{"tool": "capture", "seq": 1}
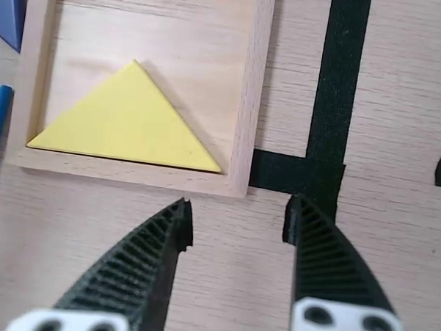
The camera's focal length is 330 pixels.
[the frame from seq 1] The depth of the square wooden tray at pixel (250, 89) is 16.1 cm.
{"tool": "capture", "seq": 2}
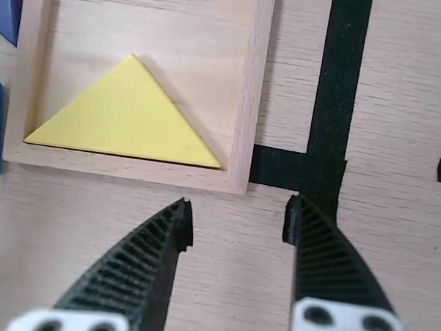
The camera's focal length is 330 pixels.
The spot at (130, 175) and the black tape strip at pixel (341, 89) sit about 11.0 cm from each other.
